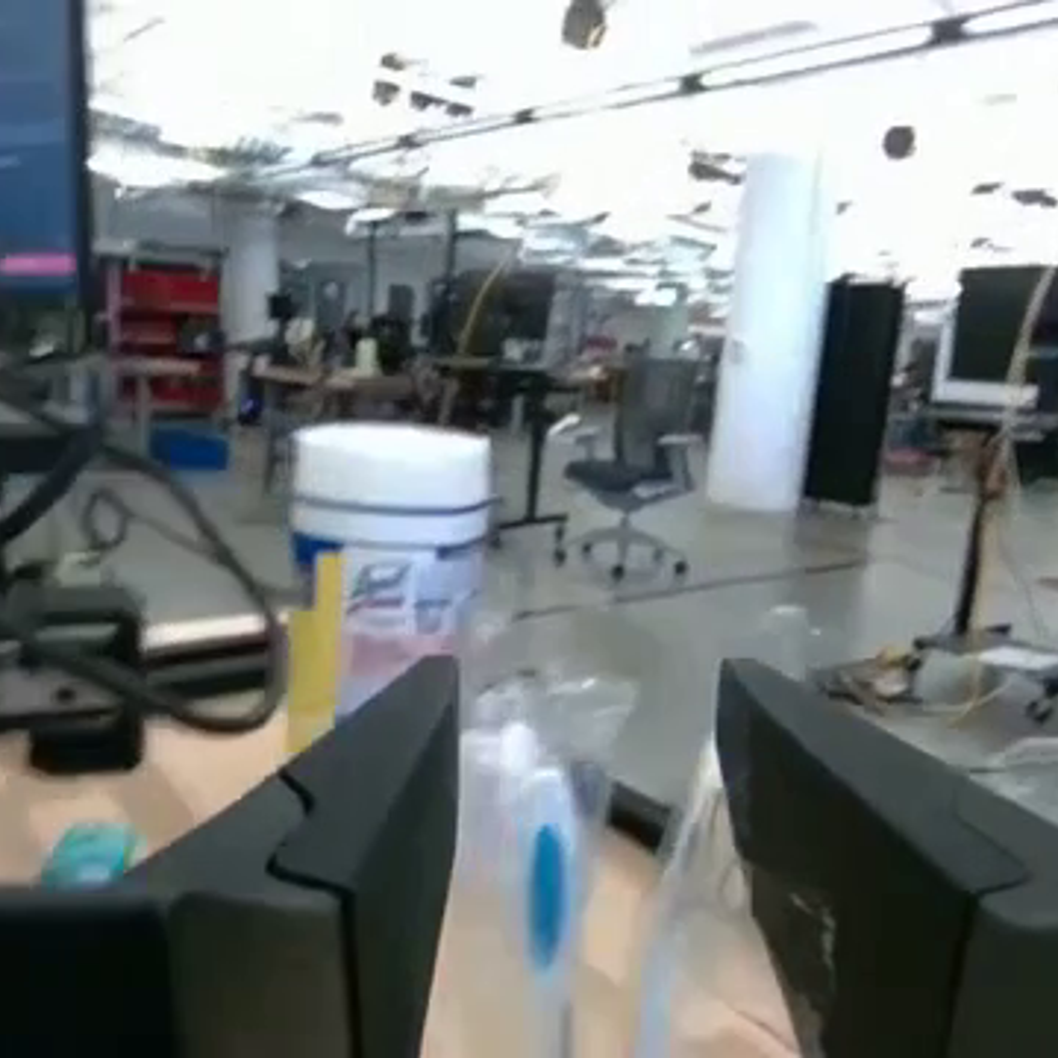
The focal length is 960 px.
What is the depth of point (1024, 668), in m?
3.475
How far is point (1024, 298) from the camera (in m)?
3.508
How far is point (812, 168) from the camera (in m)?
5.638
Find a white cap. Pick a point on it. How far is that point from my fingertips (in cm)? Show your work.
Where the fingertips would meet: at (593, 695), depth ≈ 10.9 cm
White cap: at (377, 465), depth ≈ 49.0 cm
Ahead = object depth - fingertip depth = 49.0 - 10.9 = 38.1 cm
Right of the fingertips ≈ -7.4 cm
Down from the fingertips ≈ -5.2 cm
Distance = sqrt(ahead^2 + right^2 + down^2) = sqrt(38.1^2 + (-7.4)^2 + (-5.2)^2) = 39.2 cm
